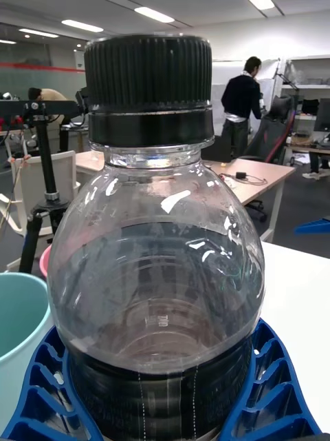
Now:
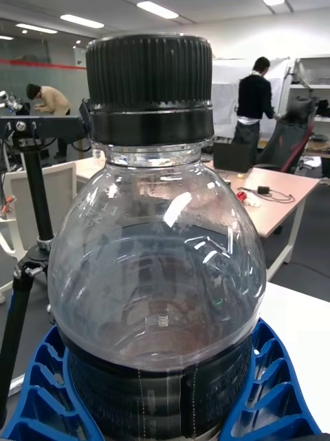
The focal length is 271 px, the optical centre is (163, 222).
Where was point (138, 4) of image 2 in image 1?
[136, 9]
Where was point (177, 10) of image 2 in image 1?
[173, 15]
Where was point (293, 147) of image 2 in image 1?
[275, 140]
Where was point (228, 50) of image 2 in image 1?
[222, 52]
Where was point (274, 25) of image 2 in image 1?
[266, 29]
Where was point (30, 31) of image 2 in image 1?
[32, 35]
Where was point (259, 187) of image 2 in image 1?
[237, 173]
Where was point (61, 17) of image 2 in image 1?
[62, 22]
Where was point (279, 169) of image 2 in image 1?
[262, 160]
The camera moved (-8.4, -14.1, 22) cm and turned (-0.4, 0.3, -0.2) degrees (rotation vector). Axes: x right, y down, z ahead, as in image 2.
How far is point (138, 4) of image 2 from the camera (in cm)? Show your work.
Match in image 1: (136, 9)
Lens distortion: small
Without the rotation = (136, 9) rotated by (0.4, -0.3, 0.2) degrees = (135, 6)
Disparity in x = 135 - 138 = -3 px, too small to triangulate
Estimated depth ~ 513.6 cm
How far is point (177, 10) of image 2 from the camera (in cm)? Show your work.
Match in image 1: (173, 15)
Lens distortion: small
Without the rotation = (173, 15) rotated by (0.4, -0.3, 0.2) degrees = (172, 12)
Disparity in x = 172 - 177 = -5 px, too small to triangulate
Estimated depth ~ 544.9 cm
